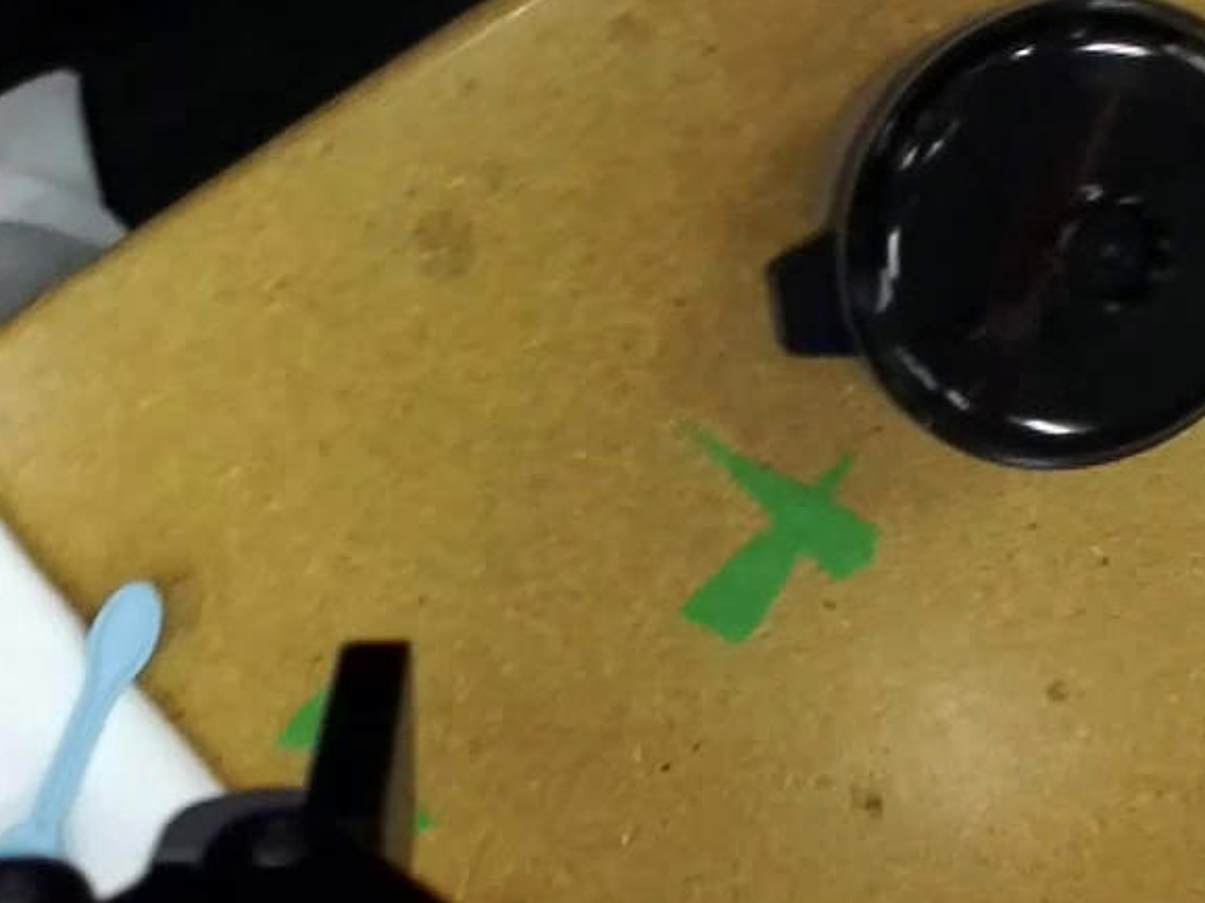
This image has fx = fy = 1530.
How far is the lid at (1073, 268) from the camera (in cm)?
39.9
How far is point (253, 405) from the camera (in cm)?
48.1
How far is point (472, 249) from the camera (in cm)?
46.8
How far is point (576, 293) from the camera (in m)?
0.472
